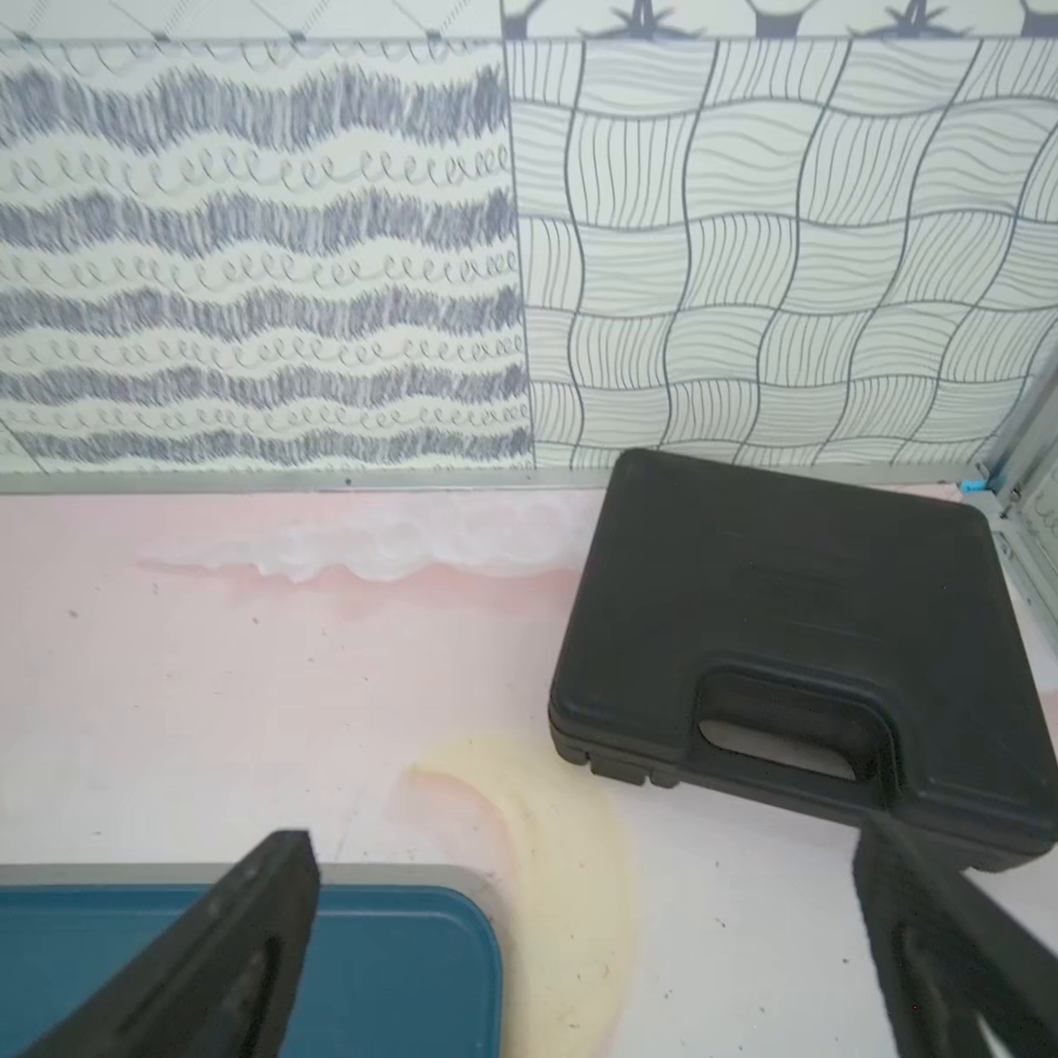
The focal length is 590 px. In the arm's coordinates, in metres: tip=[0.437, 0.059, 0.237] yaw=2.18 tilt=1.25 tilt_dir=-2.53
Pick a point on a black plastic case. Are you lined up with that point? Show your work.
Black plastic case: pixel (804, 640)
Spot straight below the gripper: (579, 1045)
Error right in the image ≈ 0.114 m
Error up in the image ≈ 0.144 m
Image right, in the arm's axes = (cos(yaw), sin(yaw)) = (cos(2.18), sin(2.18)) = (-0.572, 0.820)
Image up, in the arm's axes = (-sin(yaw), cos(yaw)) = (-0.820, -0.572)
Move = error right · image right + error up · image up = 0.114 · (-0.572, 0.820) + 0.144 · (-0.820, -0.572) = (-0.183, 0.011) m
Target = tip + move = (0.437, 0.059) + (-0.183, 0.011) = (0.254, 0.070) m
Distance to move = √((-0.183)² + 0.011²) = 0.183 m
Lined up (within 0.02 m)? 0.183 ≥ 0.02, so no
